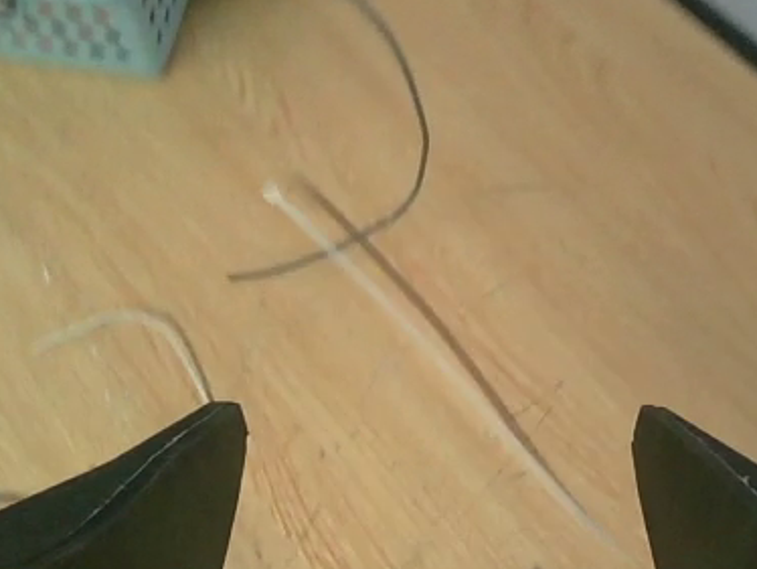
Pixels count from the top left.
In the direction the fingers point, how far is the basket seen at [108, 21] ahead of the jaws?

about 301 millimeters

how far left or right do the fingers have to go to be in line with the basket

177 millimeters to the left

